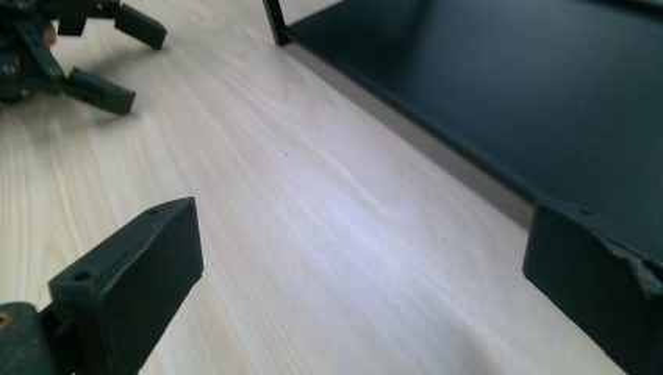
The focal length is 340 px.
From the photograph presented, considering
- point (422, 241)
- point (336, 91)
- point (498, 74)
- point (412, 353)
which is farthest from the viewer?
point (336, 91)

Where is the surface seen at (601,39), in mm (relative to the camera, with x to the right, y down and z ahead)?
(170, -93, 213)

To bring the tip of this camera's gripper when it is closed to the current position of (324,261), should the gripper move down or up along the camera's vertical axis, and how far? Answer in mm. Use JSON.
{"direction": "down", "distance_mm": 28}

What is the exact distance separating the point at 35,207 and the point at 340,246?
19.1 centimetres

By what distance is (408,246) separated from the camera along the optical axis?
0.16 meters

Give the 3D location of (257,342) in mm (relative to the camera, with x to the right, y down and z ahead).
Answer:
(-30, 64, 139)

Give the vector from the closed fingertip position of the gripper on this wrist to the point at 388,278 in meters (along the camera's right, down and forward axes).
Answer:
(0.016, 0.033, 0.036)

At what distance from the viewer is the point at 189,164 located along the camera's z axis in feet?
0.69

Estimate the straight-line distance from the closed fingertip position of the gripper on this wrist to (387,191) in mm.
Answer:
68

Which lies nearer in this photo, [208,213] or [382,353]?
[382,353]

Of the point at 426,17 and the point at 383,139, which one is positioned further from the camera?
the point at 426,17

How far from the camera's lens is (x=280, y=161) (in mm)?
201

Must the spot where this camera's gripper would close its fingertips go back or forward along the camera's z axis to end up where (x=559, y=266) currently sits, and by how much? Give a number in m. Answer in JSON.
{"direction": "back", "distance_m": 0.031}

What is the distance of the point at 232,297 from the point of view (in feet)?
0.50

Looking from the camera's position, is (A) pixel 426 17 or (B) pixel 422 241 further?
(A) pixel 426 17

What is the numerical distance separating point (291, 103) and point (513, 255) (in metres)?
0.16

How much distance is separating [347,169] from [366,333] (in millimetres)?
87

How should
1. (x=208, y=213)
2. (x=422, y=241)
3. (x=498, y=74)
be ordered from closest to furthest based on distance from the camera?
1. (x=422, y=241)
2. (x=208, y=213)
3. (x=498, y=74)

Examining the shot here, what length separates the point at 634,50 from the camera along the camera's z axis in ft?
0.66

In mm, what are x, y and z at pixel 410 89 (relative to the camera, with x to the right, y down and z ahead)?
(49, -60, 210)

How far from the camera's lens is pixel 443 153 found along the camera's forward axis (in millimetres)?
188

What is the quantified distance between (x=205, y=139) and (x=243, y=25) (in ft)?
0.50

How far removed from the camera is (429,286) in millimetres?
144

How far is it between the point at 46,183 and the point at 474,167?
26.3cm

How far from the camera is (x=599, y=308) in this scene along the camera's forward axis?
2.79 inches

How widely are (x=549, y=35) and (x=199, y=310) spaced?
267 mm

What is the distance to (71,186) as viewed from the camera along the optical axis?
0.697 feet
